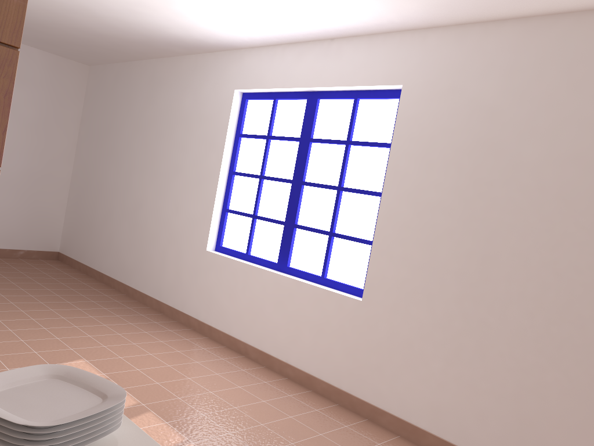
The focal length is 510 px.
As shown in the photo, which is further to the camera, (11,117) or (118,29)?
(11,117)

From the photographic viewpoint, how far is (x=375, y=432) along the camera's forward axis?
10.1 ft

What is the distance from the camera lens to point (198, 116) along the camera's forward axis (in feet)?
15.8

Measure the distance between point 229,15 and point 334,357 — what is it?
252cm

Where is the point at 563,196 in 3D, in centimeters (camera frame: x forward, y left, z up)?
(262, -136, 13)

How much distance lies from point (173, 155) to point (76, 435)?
444 cm

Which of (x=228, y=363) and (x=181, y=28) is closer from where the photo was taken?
(x=228, y=363)

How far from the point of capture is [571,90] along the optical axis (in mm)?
2644

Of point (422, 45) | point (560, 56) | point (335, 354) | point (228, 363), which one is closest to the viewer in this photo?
point (560, 56)

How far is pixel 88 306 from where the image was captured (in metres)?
4.66

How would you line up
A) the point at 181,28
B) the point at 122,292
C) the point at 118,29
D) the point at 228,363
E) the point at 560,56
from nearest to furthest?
the point at 560,56 → the point at 228,363 → the point at 181,28 → the point at 118,29 → the point at 122,292

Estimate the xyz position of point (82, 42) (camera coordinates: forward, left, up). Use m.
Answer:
(5.33, 2.22, 1.87)

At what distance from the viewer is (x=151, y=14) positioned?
398cm

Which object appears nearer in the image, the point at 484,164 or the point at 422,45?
the point at 484,164

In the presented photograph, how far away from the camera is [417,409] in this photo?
10.0 feet

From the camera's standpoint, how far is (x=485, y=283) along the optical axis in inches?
112

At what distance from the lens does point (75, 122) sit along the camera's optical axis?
6504 millimetres

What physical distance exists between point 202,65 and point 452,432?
3762 mm

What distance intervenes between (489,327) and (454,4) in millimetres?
1785

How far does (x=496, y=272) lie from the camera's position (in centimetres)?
281

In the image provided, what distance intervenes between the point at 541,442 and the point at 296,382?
1661mm

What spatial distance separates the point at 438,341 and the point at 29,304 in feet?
11.2

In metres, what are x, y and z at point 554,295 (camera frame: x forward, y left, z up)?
(2.61, -1.30, -0.37)
